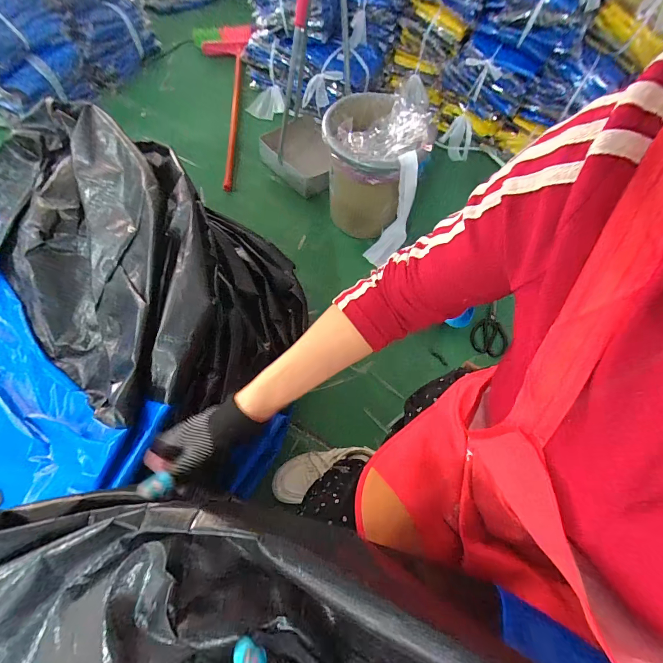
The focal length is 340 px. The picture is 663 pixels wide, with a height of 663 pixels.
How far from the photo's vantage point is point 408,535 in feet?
1.32

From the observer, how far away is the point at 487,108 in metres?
1.26

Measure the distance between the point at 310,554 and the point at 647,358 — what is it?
0.824ft

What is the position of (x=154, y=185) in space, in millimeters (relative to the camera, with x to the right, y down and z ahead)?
(-289, -240, 560)

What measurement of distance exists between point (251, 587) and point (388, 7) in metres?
1.72

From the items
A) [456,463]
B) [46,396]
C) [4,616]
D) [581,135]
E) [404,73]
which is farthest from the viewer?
[404,73]

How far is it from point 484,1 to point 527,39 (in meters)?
0.18

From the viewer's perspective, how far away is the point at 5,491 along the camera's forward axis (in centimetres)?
54.9

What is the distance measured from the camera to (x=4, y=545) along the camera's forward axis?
269 mm

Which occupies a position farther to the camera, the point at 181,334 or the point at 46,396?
the point at 46,396

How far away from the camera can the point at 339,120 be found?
89.2 centimetres

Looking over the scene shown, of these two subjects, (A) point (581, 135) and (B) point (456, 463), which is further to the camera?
(B) point (456, 463)

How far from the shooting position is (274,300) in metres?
0.74

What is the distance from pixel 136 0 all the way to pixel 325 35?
73.7 cm

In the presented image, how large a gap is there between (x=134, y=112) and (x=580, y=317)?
1.69 meters

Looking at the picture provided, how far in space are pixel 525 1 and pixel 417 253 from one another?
1272 mm

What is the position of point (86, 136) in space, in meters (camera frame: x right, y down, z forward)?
(-0.452, -0.359, 0.631)

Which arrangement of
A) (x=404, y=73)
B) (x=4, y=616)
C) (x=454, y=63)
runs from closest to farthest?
(x=4, y=616), (x=454, y=63), (x=404, y=73)

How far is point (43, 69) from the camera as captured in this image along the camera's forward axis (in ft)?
3.65

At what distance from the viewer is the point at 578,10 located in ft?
3.11

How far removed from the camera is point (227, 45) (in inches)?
57.52

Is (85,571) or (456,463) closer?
(85,571)

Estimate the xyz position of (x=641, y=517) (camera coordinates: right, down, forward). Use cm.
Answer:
(17.7, 10.6, 19.5)
